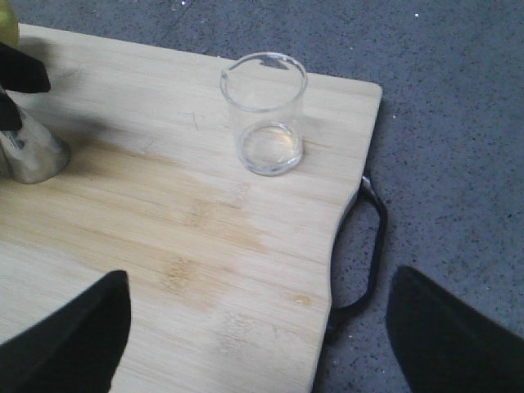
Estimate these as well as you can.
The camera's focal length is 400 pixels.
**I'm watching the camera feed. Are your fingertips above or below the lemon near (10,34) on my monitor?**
In the photo, the fingertips are below the lemon near (10,34).

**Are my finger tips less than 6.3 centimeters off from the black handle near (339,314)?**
no

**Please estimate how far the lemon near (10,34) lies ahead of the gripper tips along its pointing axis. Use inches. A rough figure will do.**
About 9 inches, forward only.

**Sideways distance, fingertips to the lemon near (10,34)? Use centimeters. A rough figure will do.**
About 19 centimeters to the left.

